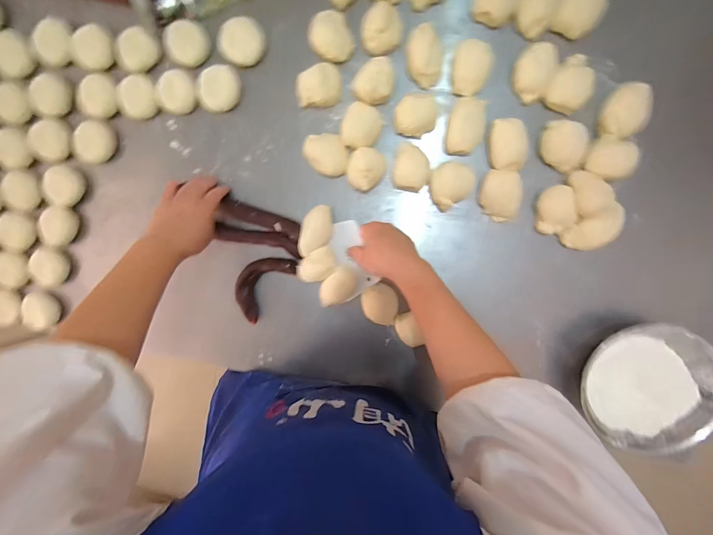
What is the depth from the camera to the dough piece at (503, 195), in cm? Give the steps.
Edges: (500, 170), (500, 221)
Physical span parallel to the image plane ≈ 7.9 cm
Apparent span = 221 − 170 = 51 px
Focal length ≈ 310 px
Distance from the camera = focal length × physical span ÷ apparent span = 310 × 7.9 ÷ 51 = 48.0 cm
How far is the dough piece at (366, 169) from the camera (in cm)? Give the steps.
Edges: (366, 147), (366, 192)
Physical span parallel to the image plane ≈ 7.0 cm
Apparent span = 192 − 147 = 45 px
Distance from the camera = focal length × physical span ÷ apparent span = 310 × 7.0 ÷ 45 = 48.2 cm
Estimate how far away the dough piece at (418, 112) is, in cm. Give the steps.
Edges: (415, 92), (415, 138)
Physical span parallel to the image plane ≈ 7.0 cm
Apparent span = 138 − 92 = 46 px
Distance from the camera = focal length × physical span ÷ apparent span = 310 × 7.0 ÷ 46 = 47.2 cm
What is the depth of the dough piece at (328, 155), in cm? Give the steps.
Edges: (302, 153), (349, 153)
Physical span parallel to the image plane ≈ 7.6 cm
Apparent span = 349 − 302 = 47 px
Distance from the camera = focal length × physical span ÷ apparent span = 310 × 7.6 ÷ 47 = 50.1 cm
